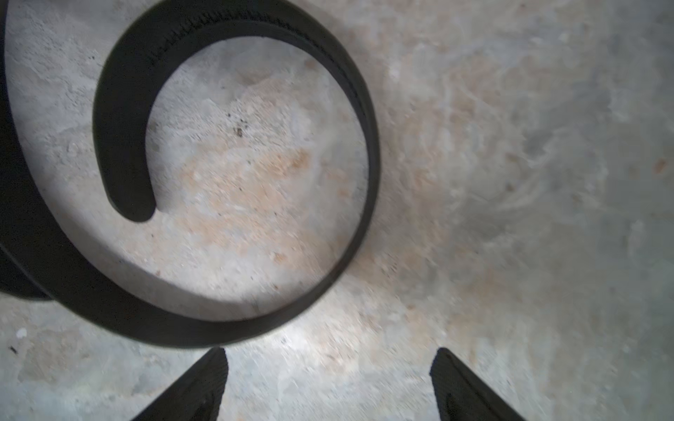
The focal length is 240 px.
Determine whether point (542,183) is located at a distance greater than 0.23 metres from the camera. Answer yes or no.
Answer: no
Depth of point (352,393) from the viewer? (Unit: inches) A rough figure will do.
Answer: 7 inches
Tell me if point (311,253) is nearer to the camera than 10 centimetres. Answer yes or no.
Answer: no
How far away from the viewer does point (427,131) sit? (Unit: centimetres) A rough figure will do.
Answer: 16 centimetres
